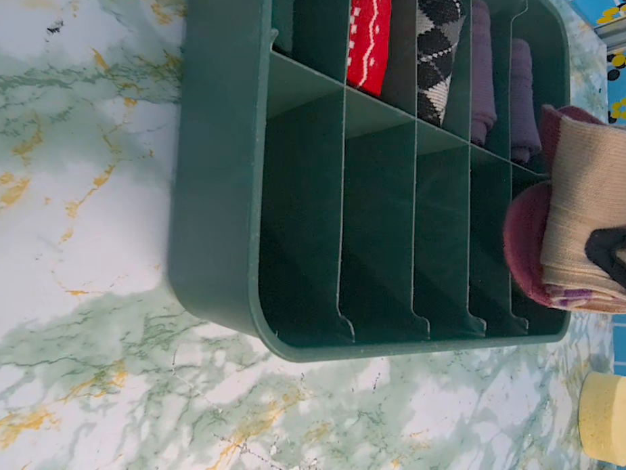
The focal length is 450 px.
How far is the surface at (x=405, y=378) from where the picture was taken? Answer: 0.366 metres
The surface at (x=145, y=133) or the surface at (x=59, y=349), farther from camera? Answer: The surface at (x=145, y=133)
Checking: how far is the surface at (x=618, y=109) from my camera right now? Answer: 0.798 metres
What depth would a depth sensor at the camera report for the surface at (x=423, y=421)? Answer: 0.380 metres
